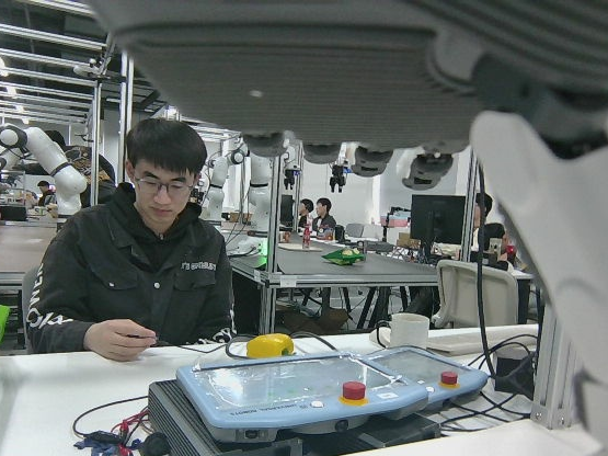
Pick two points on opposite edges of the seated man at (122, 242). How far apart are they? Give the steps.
Physical size ≈ 44.3 cm
Edge pixels: (42, 258), (209, 225)
Size in pixels = √((209 - 42)² + (258 - 225)²) = 170 px
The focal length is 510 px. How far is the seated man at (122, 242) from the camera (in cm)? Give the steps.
Distance = focal length × physical size / size in pixels = 510 × 44.3 / 170 = 132.9 cm
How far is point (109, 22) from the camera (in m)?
0.08
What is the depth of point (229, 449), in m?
0.56
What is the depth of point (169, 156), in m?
1.25
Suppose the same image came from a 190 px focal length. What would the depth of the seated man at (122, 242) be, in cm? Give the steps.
Distance = focal length × physical size / size in pixels = 190 × 44.3 / 170 = 49.5 cm
